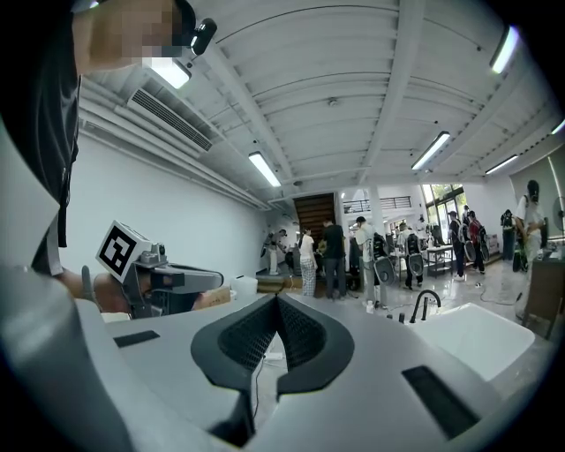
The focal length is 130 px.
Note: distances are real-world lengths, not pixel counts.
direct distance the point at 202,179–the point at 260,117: 1.66 m
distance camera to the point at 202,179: 2.34 m
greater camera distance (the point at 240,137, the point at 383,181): the point at 383,181
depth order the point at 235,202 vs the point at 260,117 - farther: the point at 235,202
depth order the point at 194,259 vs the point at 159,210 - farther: the point at 194,259
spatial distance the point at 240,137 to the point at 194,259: 2.18 m
